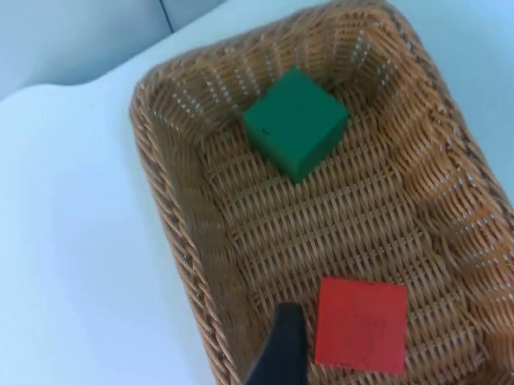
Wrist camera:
**Please determine how far apart the red cube at pixel x=361, y=325 and the green cube at pixel x=296, y=122 are. Measure in mm. A rough figure will do. Say it as you would aloud.**
One hundred thirty-one millimetres

**Can you estimate how wide the red cube at pixel x=361, y=325 actually is, in mm? A rough figure will do. Say it as you would aloud.**
Fifty millimetres

